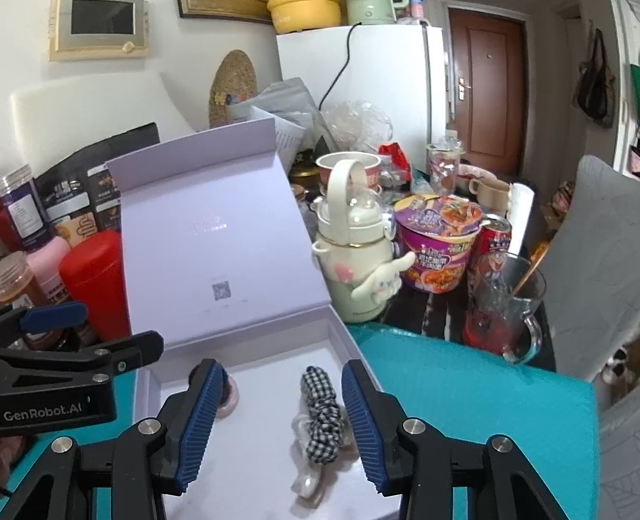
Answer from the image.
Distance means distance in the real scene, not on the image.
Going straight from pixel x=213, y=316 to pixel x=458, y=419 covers two hundred seventy-two millimetres.
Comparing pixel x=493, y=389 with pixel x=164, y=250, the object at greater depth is pixel x=164, y=250.
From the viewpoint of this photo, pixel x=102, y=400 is eighty-four millimetres away.
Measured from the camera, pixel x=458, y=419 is two hundred fifty-three millimetres away.
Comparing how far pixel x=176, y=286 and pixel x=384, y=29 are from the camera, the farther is pixel x=384, y=29.
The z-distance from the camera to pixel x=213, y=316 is three hundred three millimetres.
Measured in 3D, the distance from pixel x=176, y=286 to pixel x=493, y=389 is three hundred fifty-nine millimetres.
